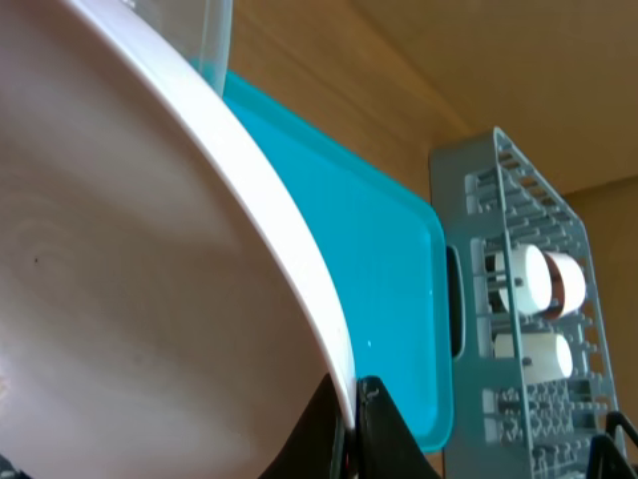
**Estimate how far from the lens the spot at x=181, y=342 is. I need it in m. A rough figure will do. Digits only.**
0.12

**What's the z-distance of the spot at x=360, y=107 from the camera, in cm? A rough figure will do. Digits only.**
54

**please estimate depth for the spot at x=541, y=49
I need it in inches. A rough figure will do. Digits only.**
25

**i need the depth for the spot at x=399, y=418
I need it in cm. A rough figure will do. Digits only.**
7

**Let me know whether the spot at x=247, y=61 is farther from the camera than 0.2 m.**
Yes

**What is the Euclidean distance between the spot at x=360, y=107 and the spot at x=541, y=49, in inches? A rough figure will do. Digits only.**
13

